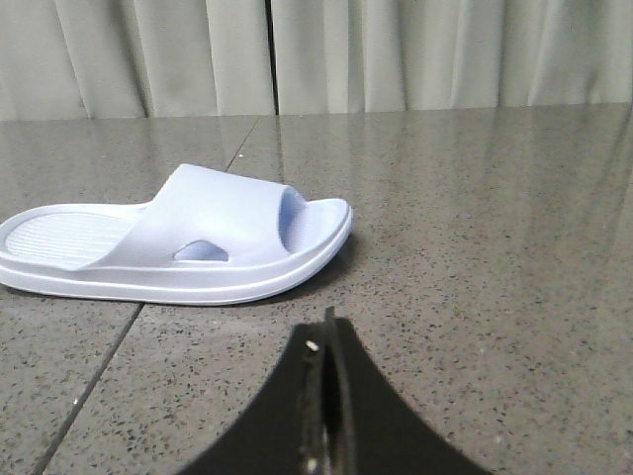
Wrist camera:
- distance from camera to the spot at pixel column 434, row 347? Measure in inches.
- 9.6 inches
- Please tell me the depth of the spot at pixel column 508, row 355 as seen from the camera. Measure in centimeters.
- 23.7 centimeters
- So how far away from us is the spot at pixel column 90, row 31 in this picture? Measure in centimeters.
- 68.6 centimeters
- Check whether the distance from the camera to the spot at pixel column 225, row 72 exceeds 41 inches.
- no
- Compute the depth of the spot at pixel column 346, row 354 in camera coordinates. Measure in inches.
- 3.7 inches
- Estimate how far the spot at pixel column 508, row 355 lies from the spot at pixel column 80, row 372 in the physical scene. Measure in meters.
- 0.208 meters
